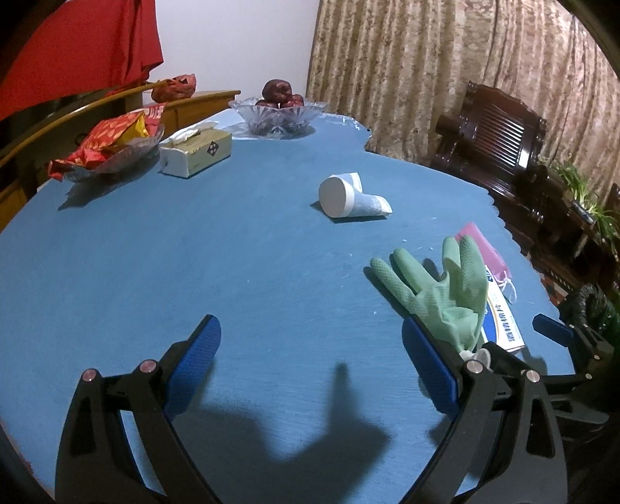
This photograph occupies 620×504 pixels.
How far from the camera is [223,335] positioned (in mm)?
167

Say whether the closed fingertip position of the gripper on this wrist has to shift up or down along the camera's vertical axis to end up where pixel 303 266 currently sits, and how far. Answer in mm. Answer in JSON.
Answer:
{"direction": "up", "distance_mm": 23}

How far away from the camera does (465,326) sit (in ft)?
0.47

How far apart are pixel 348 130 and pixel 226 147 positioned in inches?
17.42

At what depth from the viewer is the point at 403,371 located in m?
0.16

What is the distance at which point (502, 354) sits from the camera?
0.11 metres

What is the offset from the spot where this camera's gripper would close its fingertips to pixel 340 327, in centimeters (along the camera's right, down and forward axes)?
(2.3, 2.3, 5.2)

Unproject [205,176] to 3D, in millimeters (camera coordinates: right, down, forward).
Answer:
(-177, -130, 356)

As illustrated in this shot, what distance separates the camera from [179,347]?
0.08m

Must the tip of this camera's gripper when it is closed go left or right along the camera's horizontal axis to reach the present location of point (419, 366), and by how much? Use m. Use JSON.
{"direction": "right", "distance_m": 0.048}

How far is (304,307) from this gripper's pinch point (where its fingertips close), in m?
0.07

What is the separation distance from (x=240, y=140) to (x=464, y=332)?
1.769 ft

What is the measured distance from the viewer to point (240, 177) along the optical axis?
359 mm

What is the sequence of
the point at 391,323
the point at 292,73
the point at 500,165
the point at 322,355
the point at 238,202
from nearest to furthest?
the point at 322,355
the point at 391,323
the point at 238,202
the point at 500,165
the point at 292,73

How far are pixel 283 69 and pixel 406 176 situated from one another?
6.814ft

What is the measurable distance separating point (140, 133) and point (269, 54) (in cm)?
184.8

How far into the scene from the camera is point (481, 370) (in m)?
0.06

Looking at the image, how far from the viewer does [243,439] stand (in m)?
0.11

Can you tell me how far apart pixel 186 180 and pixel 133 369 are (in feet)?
1.02

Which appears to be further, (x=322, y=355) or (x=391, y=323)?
(x=391, y=323)

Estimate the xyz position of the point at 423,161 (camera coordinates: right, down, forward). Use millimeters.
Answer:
(1020, -856, 1896)

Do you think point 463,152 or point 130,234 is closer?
point 130,234

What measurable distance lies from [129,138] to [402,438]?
0.60 m

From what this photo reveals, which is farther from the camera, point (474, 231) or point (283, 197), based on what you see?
point (283, 197)

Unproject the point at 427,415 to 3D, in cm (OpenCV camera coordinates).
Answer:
(8.3, 11.6, 12.8)

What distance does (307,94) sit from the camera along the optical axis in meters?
2.13

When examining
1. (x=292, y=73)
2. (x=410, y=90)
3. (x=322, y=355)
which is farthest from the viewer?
(x=292, y=73)
